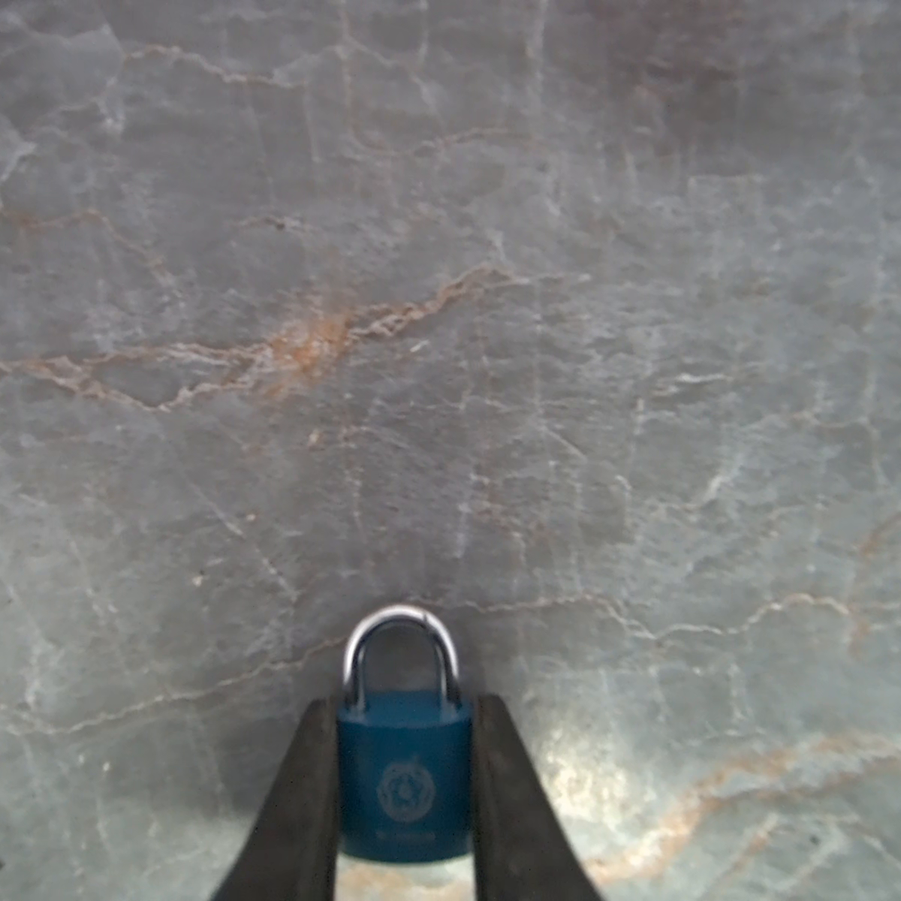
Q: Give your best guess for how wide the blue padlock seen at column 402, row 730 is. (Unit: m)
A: 0.022m.
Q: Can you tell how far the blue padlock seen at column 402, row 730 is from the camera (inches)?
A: 3.3in.
